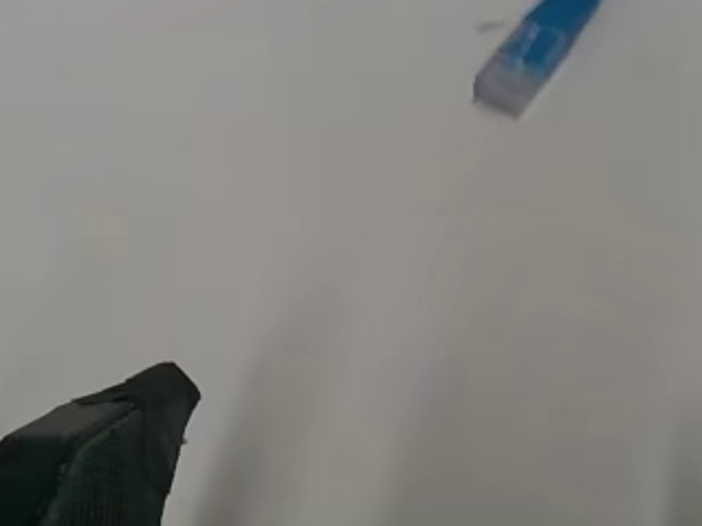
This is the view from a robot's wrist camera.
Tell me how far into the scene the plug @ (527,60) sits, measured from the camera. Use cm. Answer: 18.6 centimetres.
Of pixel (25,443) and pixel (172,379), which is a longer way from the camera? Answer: Pixel (172,379).
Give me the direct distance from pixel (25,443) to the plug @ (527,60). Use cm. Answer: 14.1 centimetres.
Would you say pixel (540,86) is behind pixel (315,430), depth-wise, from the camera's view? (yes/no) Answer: Yes.
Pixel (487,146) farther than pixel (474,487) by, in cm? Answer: 4.1 centimetres.
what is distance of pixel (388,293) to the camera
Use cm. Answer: 16.6 centimetres.
